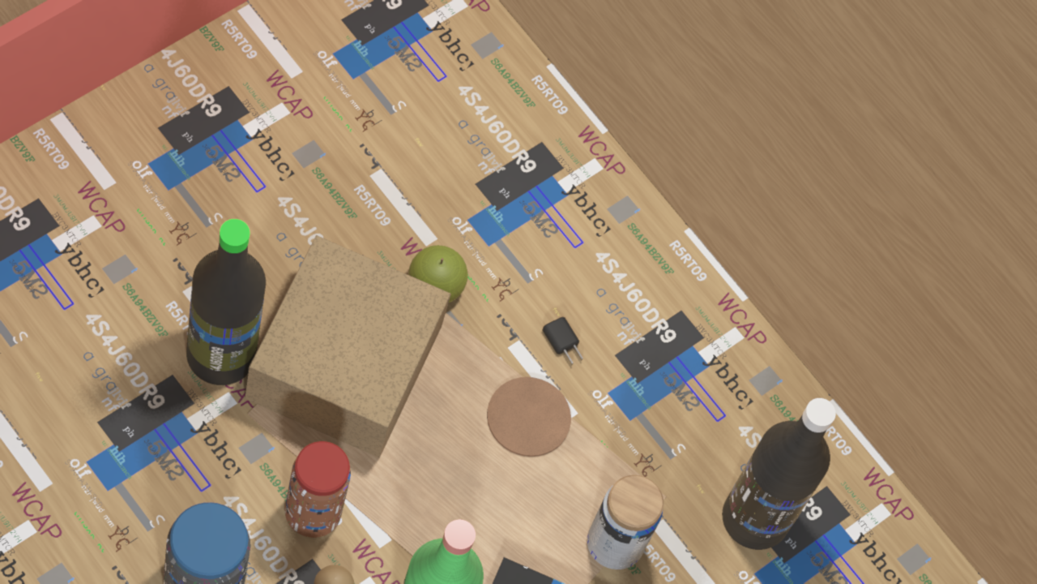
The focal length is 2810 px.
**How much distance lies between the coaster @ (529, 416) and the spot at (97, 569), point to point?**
0.50 metres

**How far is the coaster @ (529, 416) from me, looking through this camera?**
3.09 metres

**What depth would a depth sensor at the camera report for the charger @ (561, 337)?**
3.12 metres

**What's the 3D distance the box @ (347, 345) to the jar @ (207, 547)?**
0.29 metres

